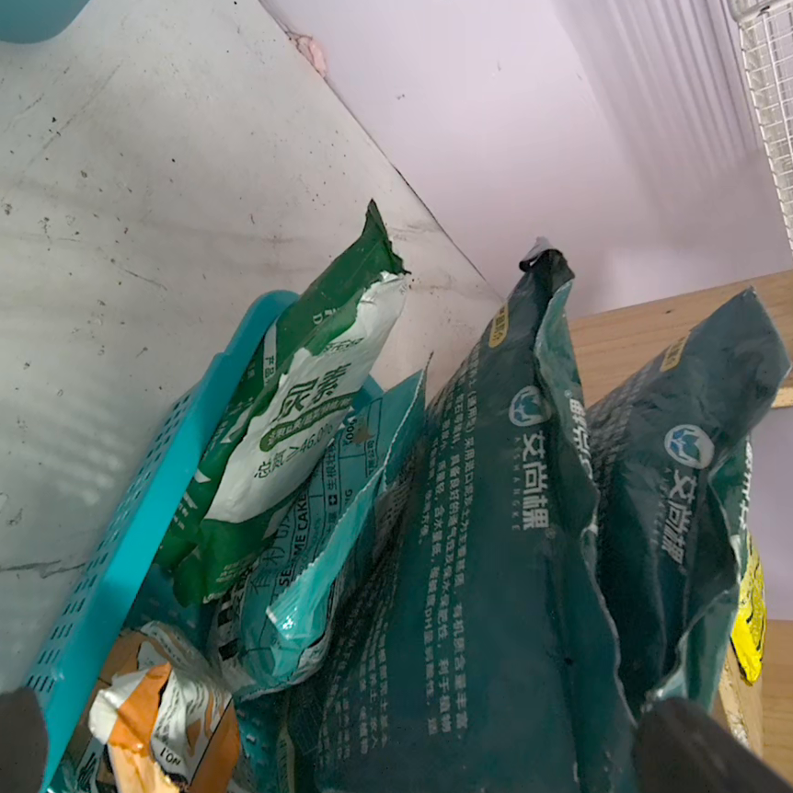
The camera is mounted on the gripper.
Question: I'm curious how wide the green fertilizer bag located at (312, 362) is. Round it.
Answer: 5 centimetres

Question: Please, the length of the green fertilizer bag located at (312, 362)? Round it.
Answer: 21 centimetres

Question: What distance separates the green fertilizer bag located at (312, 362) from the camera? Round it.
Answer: 23 centimetres

